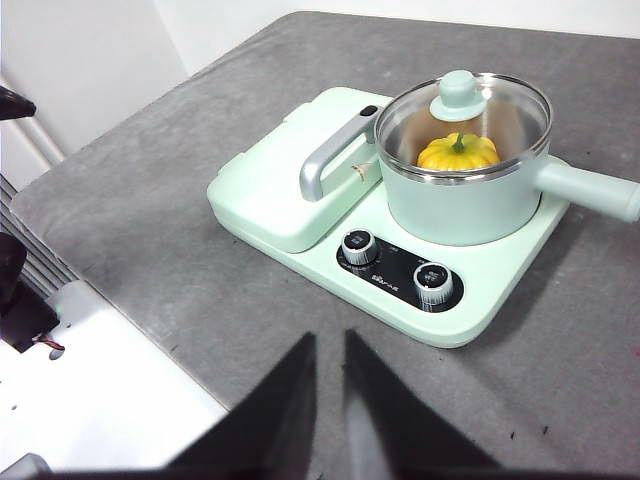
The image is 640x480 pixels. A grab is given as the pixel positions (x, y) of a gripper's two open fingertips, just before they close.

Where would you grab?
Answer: [[404, 288], [465, 284]]

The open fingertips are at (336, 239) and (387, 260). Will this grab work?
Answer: Yes

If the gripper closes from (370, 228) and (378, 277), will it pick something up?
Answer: No

